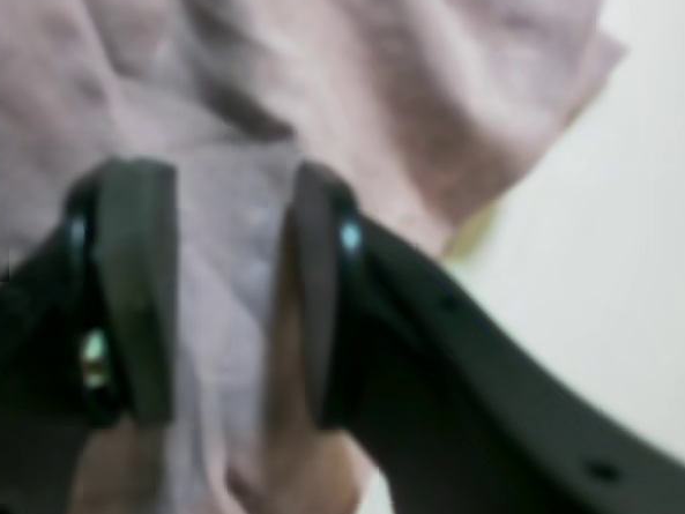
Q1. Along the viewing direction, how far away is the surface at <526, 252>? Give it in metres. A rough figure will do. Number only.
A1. 0.15

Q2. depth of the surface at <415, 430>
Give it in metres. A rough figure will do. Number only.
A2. 0.08

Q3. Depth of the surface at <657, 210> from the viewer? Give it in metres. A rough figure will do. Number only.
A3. 0.15

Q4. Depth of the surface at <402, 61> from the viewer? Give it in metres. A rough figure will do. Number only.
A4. 0.13

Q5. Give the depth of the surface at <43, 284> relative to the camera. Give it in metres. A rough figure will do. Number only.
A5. 0.08

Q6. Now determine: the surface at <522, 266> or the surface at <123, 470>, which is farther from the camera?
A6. surface at <522, 266>

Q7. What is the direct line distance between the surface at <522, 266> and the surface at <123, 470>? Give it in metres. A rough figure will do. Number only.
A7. 0.10

